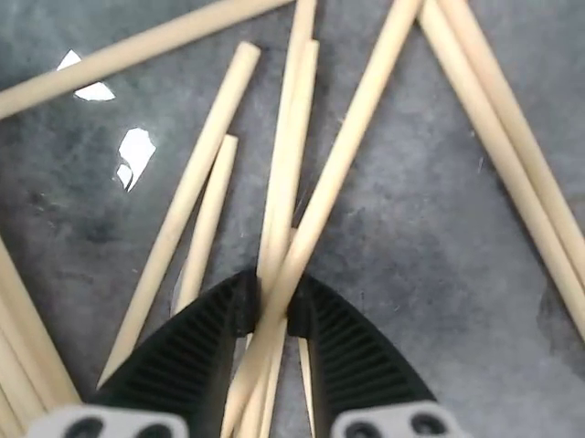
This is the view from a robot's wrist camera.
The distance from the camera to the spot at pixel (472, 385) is 134mm.
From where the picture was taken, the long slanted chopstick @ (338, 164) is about 107mm away.
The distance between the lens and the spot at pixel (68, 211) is 115mm.
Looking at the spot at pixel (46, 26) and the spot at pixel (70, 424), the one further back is the spot at pixel (46, 26).
